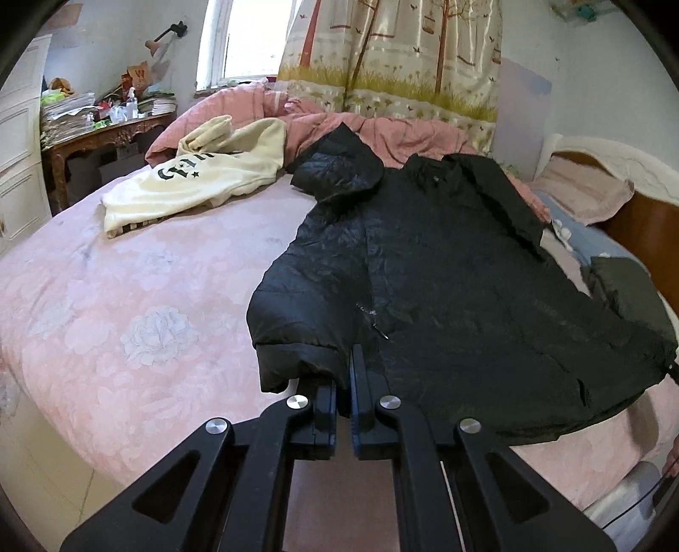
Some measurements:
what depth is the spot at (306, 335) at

5.1 inches

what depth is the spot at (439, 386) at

7.5 inches

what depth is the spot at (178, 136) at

22.4 inches

